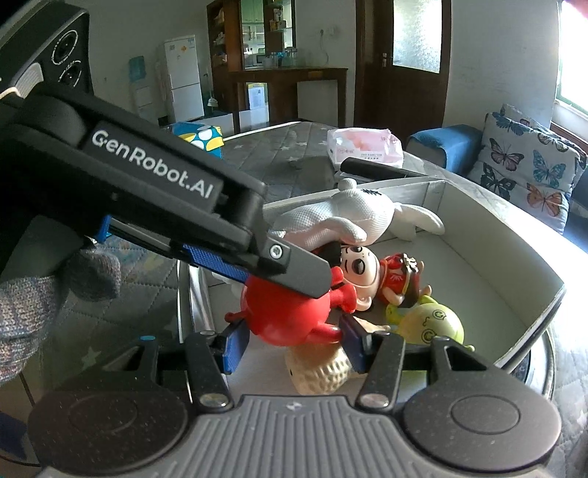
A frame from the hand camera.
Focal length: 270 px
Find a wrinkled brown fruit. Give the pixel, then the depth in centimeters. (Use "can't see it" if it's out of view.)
can't see it
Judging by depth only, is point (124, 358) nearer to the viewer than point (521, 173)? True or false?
True.
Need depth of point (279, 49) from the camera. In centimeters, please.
Around 250.6 cm.
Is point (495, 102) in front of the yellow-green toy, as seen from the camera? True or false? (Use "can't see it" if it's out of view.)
False.
